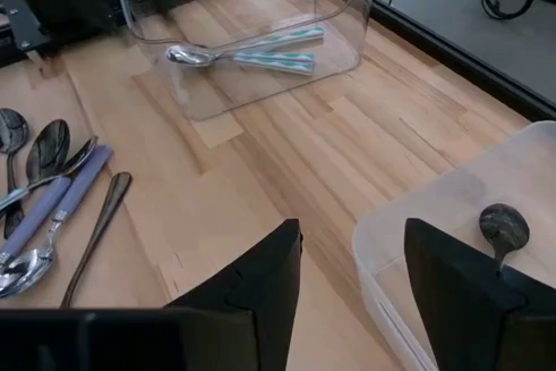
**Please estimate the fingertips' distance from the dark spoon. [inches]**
9.3

